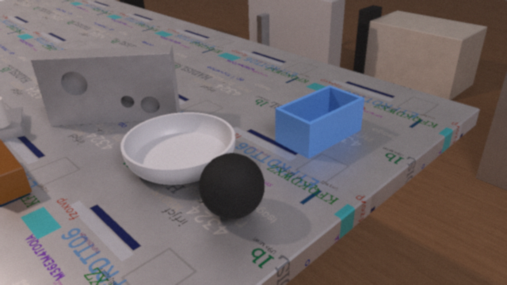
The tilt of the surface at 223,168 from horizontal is 24°.
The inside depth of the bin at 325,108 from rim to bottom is 1.7in.
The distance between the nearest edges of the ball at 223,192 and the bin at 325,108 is 3.9in.
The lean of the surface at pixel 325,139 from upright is 0°.
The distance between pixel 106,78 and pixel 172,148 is 5.7in.
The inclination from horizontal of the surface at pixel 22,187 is 90°.
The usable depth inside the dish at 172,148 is 1.0in.
